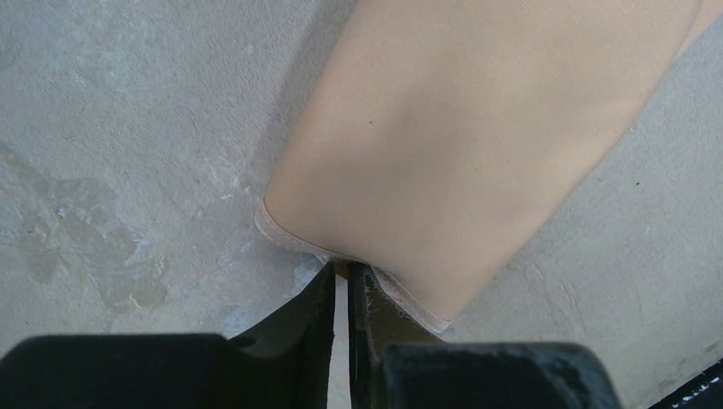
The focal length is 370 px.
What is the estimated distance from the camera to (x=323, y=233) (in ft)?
0.394

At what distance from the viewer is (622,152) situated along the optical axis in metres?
0.152

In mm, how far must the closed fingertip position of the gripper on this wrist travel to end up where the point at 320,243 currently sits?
31

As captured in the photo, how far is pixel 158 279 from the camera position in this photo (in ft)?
0.466

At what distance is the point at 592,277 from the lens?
0.592 feet

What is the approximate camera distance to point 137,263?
138 millimetres

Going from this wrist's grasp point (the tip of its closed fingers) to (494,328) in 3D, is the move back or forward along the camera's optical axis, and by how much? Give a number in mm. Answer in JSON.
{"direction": "forward", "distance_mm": 37}

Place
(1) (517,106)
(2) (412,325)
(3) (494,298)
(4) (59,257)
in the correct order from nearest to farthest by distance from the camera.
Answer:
1. (2) (412,325)
2. (1) (517,106)
3. (4) (59,257)
4. (3) (494,298)

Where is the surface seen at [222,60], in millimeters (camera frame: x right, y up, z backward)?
(-45, 46, -113)

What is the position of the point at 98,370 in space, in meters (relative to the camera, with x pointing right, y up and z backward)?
(-0.024, -0.015, -0.032)

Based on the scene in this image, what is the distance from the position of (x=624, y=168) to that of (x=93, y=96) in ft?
0.656

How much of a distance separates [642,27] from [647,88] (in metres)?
0.019

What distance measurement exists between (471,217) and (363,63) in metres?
0.063

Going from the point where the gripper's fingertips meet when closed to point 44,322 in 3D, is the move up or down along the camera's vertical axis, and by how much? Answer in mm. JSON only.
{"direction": "down", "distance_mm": 20}

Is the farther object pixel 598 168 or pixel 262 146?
pixel 598 168

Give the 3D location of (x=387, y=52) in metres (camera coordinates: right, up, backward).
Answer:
(0.006, 0.043, -0.100)

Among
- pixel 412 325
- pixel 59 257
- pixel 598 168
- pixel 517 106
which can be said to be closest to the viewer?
pixel 412 325

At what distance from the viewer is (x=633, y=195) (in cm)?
16.3

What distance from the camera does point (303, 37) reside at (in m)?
0.114

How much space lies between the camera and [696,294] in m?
0.200

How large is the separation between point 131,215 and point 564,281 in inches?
7.50

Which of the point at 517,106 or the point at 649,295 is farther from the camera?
the point at 649,295

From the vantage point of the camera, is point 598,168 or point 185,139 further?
point 598,168

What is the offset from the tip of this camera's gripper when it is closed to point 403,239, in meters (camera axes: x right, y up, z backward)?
(0.020, 0.014, 0.022)

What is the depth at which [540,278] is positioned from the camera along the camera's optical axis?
0.574ft

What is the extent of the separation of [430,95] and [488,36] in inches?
0.85

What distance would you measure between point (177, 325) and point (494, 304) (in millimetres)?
143
